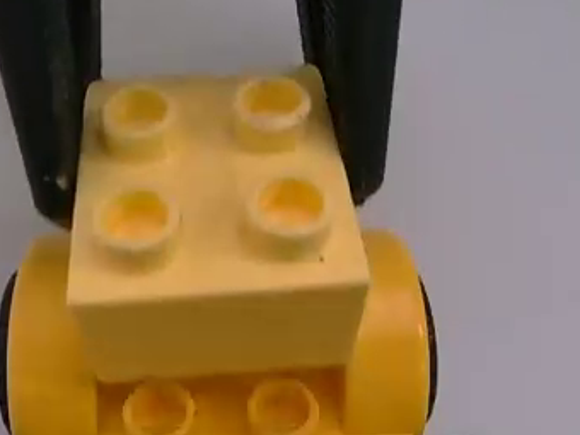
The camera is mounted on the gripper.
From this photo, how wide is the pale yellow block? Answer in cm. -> 3.2 cm
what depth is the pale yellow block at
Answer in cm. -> 8.0 cm
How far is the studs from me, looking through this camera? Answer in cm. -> 8.7 cm
